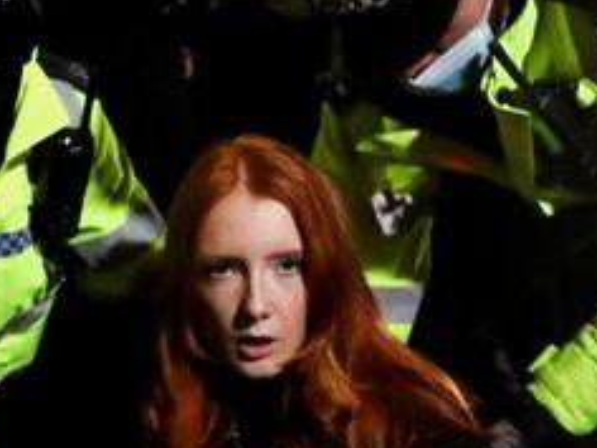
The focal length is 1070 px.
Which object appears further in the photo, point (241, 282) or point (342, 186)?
point (342, 186)

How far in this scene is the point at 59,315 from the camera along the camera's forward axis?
2.77m

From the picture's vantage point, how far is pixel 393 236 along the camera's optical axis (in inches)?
97.1

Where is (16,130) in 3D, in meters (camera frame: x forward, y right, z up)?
(2.21, -0.59, 0.20)

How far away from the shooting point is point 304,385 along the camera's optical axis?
2098 mm

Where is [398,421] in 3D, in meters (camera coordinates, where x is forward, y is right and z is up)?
(2.09, 0.19, -0.38)

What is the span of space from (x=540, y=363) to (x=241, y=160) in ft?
2.34

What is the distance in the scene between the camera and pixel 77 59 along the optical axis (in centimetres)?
272

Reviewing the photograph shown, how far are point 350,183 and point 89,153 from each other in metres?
0.60

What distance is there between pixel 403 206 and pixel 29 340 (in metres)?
0.94

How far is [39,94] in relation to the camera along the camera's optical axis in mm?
2299

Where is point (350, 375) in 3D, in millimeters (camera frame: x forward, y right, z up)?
(2115, 101, -299)

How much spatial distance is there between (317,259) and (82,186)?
2.12 feet

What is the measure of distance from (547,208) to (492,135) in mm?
185

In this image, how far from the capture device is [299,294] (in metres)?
2.09

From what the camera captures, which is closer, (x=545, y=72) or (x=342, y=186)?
(x=545, y=72)

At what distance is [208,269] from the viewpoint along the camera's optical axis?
2.08 metres

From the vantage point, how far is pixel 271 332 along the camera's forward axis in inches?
80.6

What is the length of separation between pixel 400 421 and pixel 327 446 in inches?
5.9

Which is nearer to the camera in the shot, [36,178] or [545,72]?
[545,72]

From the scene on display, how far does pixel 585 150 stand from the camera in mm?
2037
